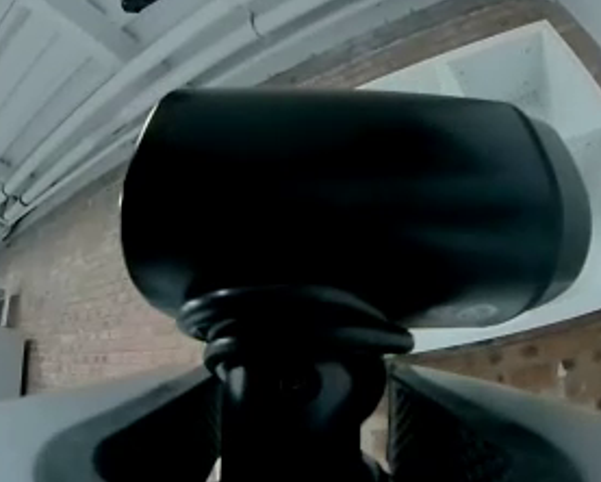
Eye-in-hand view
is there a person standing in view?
no, nobody's there
Say how much deeper pixel (x=44, y=324) sits than the point at (x=276, y=461). [cm] No need to be exact.
Looks like 183 centimetres.
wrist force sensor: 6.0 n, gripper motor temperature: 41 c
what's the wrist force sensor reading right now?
6.0 n
Range to the point at (x=346, y=200) (cm)? No need to be exact.
About 9 centimetres.
At what distance from the camera does pixel (x=155, y=64) appear (cm)? No need to be exact.
Maybe 132 centimetres.
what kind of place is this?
it's an indoor space with brick walls and a pale ceiling with pipes running along it.
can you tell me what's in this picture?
a big black cylinder-shaped device on a black mount fills the middle of the view, with a brick wall, a white shelf-like unit and ceiling pipes behind it.
